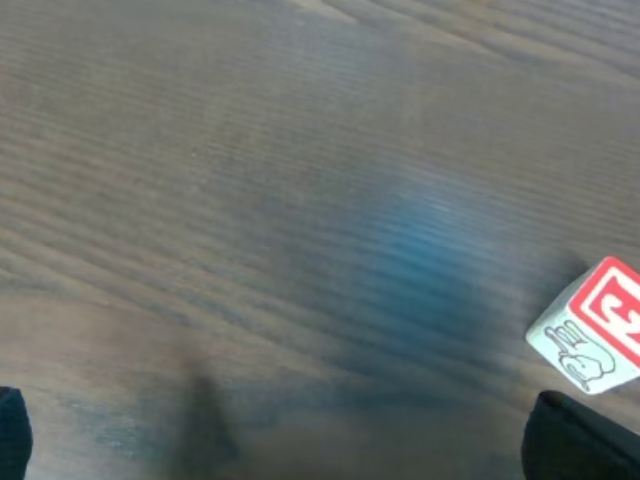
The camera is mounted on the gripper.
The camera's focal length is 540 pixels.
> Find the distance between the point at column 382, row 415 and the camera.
7.3 inches
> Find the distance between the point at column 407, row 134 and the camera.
9.8 inches
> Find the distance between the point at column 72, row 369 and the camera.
7.0 inches
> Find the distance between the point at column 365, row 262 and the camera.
8.4 inches
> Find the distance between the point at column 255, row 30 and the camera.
10.6 inches
